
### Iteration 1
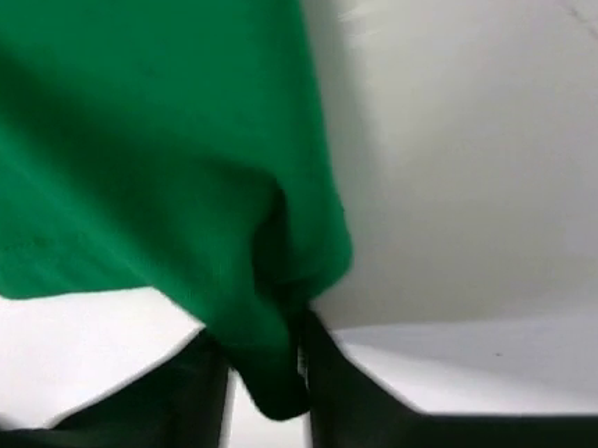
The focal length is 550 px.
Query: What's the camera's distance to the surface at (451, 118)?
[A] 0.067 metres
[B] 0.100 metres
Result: B
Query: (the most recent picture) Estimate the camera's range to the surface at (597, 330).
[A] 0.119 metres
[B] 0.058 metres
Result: A
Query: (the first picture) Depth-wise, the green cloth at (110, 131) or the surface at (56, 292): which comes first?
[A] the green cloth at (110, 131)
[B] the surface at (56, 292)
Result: A

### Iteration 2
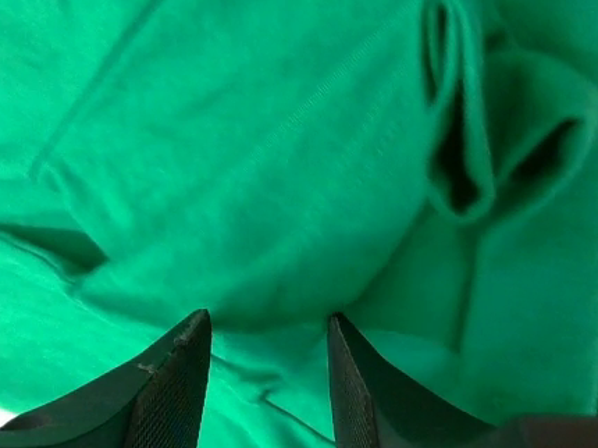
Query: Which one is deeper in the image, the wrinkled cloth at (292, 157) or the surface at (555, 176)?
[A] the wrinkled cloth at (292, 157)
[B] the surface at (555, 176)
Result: A
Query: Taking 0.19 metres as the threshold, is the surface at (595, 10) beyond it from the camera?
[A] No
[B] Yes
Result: A
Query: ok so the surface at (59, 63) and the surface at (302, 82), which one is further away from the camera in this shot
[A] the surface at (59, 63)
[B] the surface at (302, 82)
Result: A
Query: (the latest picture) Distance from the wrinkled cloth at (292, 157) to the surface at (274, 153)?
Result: 0.006 metres.
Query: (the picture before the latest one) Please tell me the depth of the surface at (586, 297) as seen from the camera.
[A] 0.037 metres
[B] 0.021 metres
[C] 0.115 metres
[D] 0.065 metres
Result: C
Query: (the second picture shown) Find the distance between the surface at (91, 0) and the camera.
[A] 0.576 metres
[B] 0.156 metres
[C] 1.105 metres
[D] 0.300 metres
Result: B
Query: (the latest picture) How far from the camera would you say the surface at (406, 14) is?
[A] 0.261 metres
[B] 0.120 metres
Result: B
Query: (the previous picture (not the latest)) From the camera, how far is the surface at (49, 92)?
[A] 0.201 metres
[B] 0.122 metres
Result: B
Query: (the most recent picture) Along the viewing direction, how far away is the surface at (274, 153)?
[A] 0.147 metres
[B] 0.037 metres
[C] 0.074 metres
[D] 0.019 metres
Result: A
